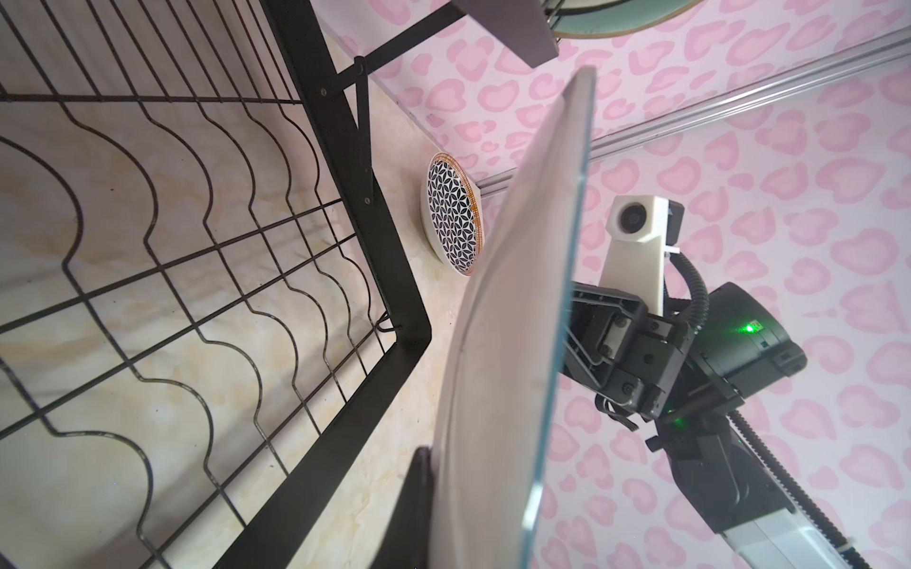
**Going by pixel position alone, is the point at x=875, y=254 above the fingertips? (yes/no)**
Yes

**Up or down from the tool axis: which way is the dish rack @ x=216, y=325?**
down

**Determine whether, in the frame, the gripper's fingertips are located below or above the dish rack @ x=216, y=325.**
Below

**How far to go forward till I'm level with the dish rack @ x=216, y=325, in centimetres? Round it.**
12

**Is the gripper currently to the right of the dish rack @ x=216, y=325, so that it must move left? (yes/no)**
Yes

